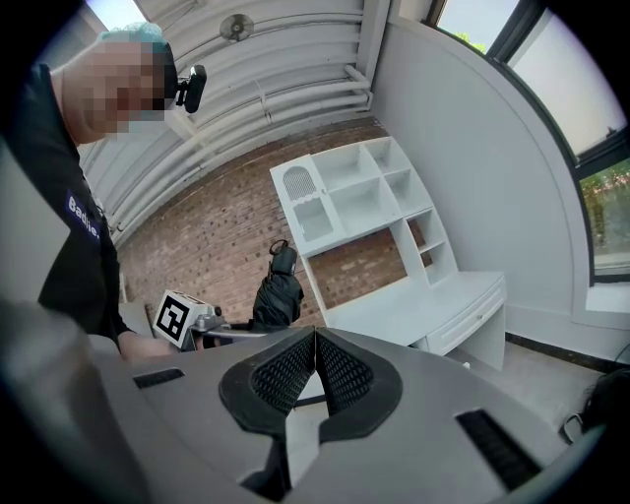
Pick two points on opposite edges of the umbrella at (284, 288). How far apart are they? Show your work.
True size ≈ 6.9 cm
Edge pixels: (261, 282), (303, 294)
Apparent size = √((303 − 261)² + (294 − 282)²) = 44 px
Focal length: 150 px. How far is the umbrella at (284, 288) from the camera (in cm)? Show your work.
Distance from the camera = focal length × true size ÷ apparent size = 150 × 6.9 ÷ 44 = 23.5 cm
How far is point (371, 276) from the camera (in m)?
1.125
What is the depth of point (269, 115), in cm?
108.6
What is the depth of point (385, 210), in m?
1.001
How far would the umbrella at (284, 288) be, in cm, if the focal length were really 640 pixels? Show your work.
Distance from the camera = focal length × true size ÷ apparent size = 640 × 6.9 ÷ 44 = 100.4 cm
